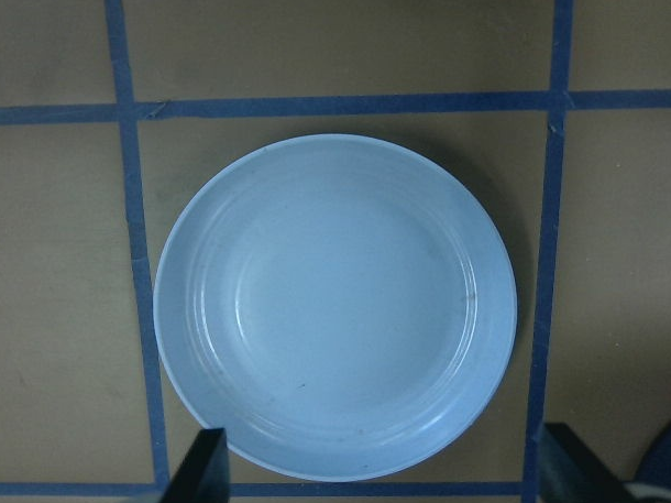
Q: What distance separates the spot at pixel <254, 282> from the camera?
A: It's roughly 29.9 centimeters from the lens.
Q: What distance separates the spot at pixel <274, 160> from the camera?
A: It's roughly 27.3 centimeters from the lens.
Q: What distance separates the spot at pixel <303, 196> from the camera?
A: It's roughly 28.6 centimeters from the lens.
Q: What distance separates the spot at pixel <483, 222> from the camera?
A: It's roughly 27.2 centimeters from the lens.
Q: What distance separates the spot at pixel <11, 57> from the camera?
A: It's roughly 28.2 centimeters from the lens.
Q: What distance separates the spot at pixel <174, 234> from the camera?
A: It's roughly 27.7 centimeters from the lens.
